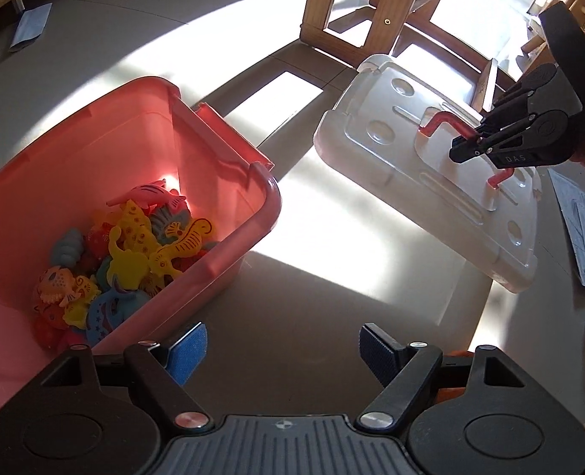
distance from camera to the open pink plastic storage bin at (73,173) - 24.7 centimeters
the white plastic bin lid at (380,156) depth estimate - 27.6 centimeters
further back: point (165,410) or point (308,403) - point (308,403)
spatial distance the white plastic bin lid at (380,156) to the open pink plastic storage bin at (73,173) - 29.0 centimeters
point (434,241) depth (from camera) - 41.0 centimeters
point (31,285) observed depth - 26.4 centimeters
